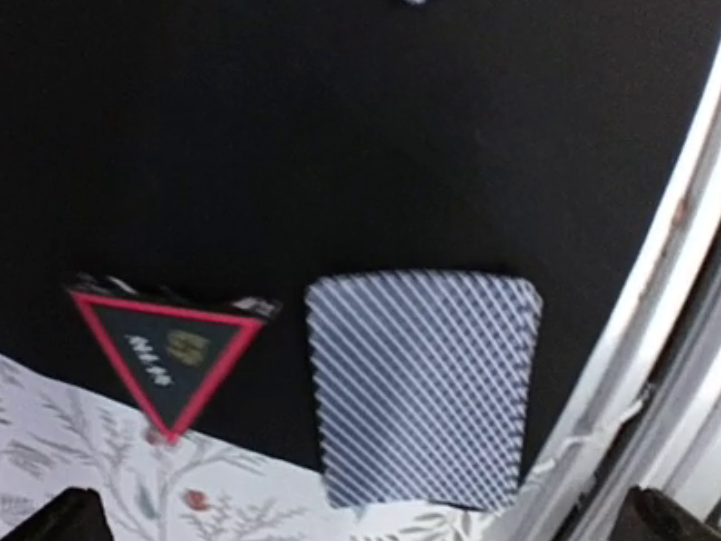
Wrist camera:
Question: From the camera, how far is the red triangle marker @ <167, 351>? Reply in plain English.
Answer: The estimated depth of the red triangle marker @ <167, 351> from the camera is 184 mm.

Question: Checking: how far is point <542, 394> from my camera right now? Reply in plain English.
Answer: Point <542, 394> has a depth from the camera of 188 mm.

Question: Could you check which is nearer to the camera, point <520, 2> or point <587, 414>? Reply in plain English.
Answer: Of point <520, 2> and point <587, 414>, the camera is closer to point <520, 2>.

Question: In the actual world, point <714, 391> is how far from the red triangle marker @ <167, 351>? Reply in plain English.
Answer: Straight-line distance, point <714, 391> to the red triangle marker @ <167, 351>: 181 mm.

